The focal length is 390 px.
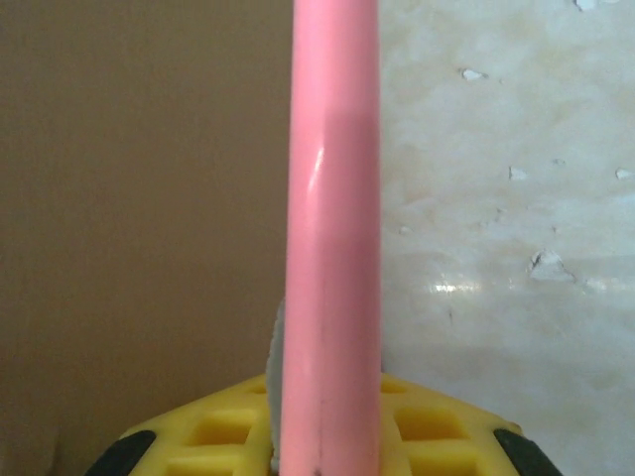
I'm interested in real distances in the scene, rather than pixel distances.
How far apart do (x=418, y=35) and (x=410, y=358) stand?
0.16 m

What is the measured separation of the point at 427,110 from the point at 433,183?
0.125 ft

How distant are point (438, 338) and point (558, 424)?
0.181 feet

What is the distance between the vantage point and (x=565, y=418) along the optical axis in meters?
0.15

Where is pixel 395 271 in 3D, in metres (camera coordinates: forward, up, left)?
(0.193, -0.014, -0.038)

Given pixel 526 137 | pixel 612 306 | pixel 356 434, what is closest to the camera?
pixel 356 434

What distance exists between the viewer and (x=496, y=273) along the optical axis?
17.0 centimetres

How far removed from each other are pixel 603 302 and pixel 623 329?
0.01 metres

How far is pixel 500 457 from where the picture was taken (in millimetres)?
58

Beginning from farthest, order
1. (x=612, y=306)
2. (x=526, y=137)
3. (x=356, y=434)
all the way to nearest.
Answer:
(x=526, y=137)
(x=612, y=306)
(x=356, y=434)

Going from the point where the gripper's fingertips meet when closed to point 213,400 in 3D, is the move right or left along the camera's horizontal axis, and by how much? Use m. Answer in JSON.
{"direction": "left", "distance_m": 0.021}

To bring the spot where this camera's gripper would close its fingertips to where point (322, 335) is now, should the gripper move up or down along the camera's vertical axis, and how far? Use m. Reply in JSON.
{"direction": "up", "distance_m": 0.023}

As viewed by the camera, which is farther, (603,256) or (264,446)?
(603,256)

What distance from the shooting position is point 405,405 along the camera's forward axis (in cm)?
7.3

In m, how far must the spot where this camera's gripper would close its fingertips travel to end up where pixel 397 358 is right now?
0.10

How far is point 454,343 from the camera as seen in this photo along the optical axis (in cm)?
17.5

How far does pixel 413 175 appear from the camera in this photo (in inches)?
7.64

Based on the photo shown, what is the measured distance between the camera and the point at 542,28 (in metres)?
0.17

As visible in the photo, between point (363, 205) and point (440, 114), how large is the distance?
0.521 ft

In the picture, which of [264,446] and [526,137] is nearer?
[264,446]

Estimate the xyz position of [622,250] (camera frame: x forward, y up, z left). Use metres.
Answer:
(0.149, -0.003, -0.118)

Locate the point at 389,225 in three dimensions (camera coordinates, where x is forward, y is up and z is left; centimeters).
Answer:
(19.7, 0.8, -3.6)

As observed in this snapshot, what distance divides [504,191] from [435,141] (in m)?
0.04

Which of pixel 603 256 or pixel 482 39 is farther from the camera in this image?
pixel 482 39

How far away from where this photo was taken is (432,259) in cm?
18.5

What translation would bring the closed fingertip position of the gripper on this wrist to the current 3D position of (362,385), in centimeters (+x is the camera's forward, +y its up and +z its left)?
(-4.2, 1.6, -0.5)

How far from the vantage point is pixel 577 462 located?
148mm
